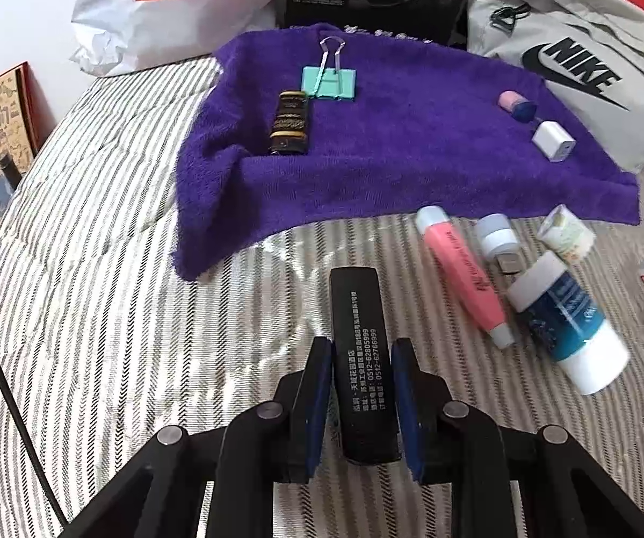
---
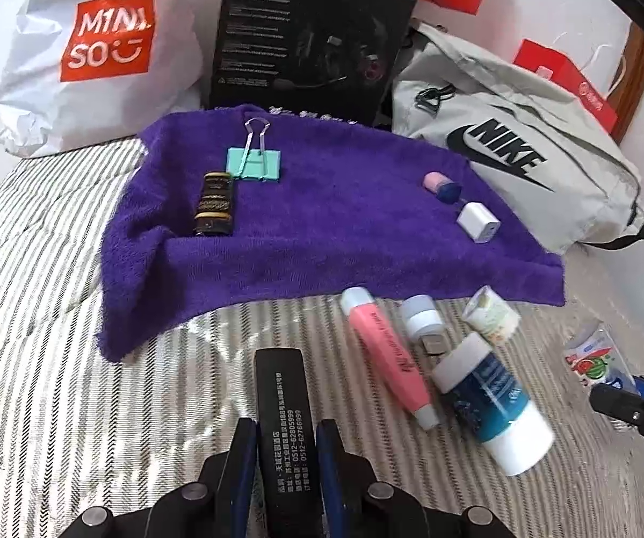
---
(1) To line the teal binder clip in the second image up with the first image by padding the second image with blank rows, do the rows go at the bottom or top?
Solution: Bottom
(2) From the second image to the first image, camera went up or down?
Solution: Down
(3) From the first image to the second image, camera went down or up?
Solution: Up
